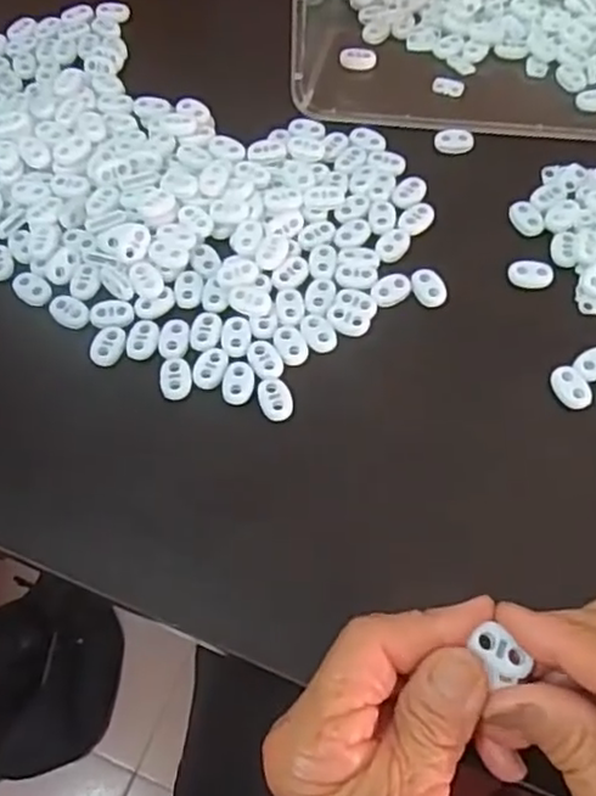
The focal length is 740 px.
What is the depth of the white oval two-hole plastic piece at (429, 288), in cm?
38.7
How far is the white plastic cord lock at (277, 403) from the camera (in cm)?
35.8
